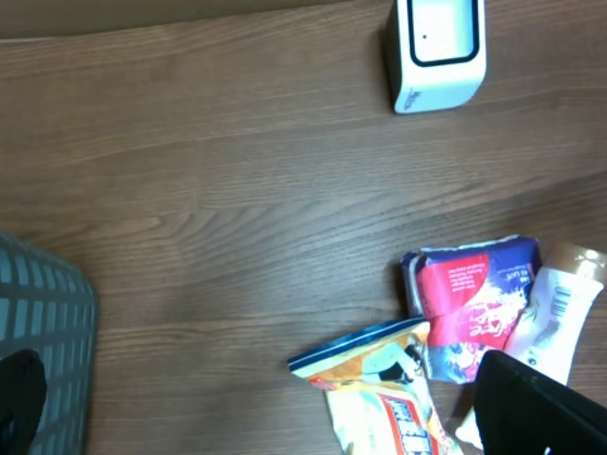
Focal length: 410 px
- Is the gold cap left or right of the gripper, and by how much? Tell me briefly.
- Roughly 27.9 cm right for the gold cap.
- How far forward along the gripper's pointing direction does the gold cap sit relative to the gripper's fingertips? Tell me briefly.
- 23.3 cm in the pointing direction.
